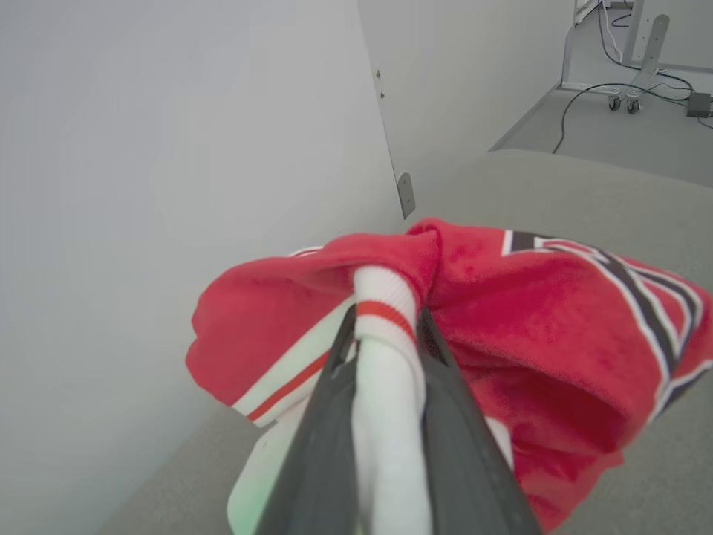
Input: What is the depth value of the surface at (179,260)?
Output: I'd estimate 442 mm.
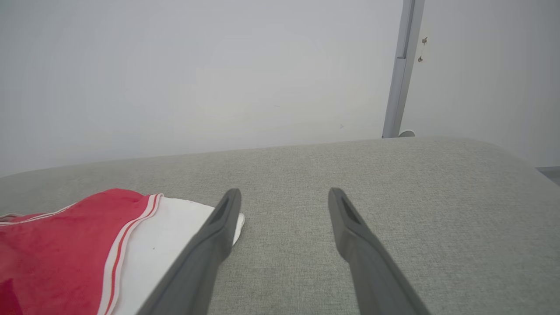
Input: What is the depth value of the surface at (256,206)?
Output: I'd estimate 252 mm.
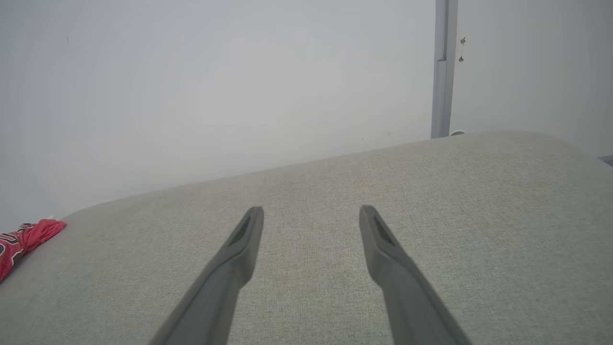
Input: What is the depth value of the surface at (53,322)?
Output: I'd estimate 265 mm.
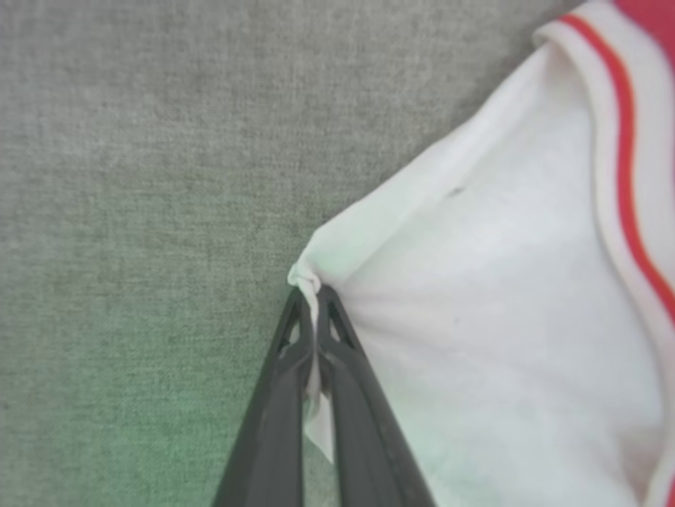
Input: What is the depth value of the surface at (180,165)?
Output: I'd estimate 85 mm.
